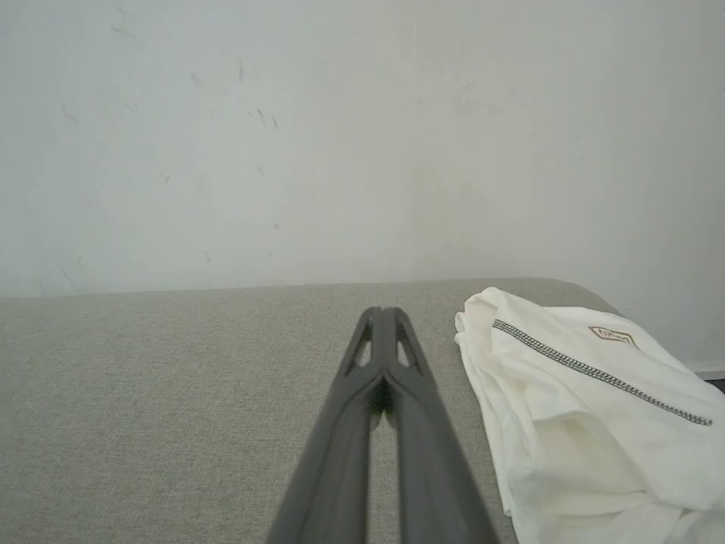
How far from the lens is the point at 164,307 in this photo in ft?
1.433

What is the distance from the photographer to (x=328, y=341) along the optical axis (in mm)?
354

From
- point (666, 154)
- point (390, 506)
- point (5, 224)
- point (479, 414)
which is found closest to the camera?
point (390, 506)

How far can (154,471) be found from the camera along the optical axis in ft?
0.787

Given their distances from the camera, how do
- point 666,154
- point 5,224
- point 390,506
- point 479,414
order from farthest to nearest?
1. point 5,224
2. point 666,154
3. point 479,414
4. point 390,506

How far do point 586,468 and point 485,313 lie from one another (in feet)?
0.546

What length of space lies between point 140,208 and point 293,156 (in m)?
0.262

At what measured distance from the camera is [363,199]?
570mm

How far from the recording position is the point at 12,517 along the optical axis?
0.714ft

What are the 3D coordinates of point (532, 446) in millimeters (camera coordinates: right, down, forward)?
(93, 97, 199)

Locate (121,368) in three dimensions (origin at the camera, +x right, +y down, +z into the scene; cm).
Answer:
(-21.0, 8.4, 33.3)

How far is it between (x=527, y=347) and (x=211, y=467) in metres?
0.237

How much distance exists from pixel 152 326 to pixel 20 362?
0.114 m

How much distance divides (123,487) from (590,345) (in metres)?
0.333

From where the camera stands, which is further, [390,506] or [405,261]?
[405,261]

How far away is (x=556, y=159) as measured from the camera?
52.3 cm

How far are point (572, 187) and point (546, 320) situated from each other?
326mm

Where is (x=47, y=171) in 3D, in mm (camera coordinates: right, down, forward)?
(-480, -154, 578)

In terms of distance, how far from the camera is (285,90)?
19.91 inches

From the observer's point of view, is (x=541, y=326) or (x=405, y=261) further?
(x=405, y=261)

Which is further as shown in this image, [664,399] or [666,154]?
[666,154]

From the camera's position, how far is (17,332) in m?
0.412

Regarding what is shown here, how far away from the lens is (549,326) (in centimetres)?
30.2
